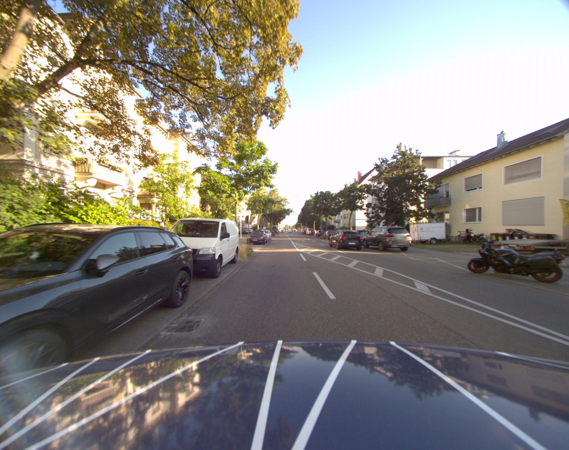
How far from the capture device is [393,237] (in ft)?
49.7

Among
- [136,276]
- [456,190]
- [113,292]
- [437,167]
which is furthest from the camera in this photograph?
[437,167]

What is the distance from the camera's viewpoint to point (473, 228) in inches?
856

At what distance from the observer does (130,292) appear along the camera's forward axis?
2.89m

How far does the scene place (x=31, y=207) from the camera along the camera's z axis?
5.16 metres

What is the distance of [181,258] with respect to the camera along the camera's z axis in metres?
4.38

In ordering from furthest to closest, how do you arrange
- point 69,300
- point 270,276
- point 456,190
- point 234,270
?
point 456,190
point 234,270
point 270,276
point 69,300

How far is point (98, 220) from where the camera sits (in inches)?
315

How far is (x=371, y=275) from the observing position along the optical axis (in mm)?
7906

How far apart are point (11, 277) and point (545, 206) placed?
84.7 feet

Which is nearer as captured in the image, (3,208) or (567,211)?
(3,208)

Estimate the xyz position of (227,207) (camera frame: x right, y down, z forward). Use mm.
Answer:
(-9366, -2883, 35863)

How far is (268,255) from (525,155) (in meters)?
21.2

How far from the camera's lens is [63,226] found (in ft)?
25.2

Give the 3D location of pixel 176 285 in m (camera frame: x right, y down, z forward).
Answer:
(-2.06, 1.16, 4.08)

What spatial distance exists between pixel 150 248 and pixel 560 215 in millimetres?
23775

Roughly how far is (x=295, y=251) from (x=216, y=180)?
27.3ft

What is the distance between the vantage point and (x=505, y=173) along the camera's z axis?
19.0 m

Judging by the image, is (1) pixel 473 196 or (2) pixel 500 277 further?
(1) pixel 473 196

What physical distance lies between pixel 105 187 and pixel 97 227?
995 centimetres

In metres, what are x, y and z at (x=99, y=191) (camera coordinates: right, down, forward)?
(-12.96, -2.28, 15.08)

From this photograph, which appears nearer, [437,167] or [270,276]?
[270,276]

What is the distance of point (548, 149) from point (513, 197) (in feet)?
12.4
